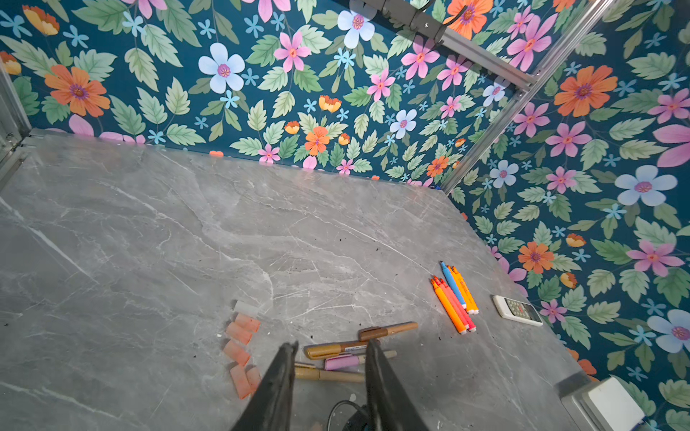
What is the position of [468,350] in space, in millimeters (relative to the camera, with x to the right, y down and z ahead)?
(281, 253, 491)

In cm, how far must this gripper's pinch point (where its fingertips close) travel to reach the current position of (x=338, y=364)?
31.9

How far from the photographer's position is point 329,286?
467mm

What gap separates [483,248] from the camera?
0.781 m

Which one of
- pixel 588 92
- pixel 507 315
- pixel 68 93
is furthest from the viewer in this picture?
pixel 588 92

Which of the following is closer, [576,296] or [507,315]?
[507,315]

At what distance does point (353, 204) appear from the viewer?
67.3 centimetres

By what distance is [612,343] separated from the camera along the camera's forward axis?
23.27 inches

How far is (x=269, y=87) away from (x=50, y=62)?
1.219ft

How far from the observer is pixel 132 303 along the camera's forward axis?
0.331m

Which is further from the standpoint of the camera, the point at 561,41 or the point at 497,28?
the point at 561,41

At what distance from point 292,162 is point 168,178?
31.3cm

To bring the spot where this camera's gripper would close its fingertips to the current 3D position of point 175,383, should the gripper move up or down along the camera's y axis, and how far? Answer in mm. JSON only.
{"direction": "down", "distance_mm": 138}

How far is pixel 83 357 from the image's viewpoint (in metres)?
0.279

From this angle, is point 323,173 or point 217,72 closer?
point 217,72

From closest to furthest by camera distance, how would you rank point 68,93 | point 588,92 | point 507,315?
point 68,93 < point 507,315 < point 588,92

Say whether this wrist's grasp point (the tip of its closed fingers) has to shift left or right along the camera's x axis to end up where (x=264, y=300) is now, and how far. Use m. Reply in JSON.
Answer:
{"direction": "left", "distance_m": 0.111}

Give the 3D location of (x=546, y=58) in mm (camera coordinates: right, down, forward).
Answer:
(626, -436, 699)

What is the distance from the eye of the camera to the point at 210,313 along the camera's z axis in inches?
14.15

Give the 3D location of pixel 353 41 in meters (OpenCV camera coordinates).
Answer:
(0.051, -0.372, 0.539)

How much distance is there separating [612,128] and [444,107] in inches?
15.56

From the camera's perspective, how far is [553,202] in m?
0.697

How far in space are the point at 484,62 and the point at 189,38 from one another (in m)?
0.694

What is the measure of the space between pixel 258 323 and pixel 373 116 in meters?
0.577

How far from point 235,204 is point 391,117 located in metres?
0.490

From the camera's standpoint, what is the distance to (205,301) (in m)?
0.368

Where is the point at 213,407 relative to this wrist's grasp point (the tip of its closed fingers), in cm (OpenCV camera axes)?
(-14.2, 16.5, 19.9)
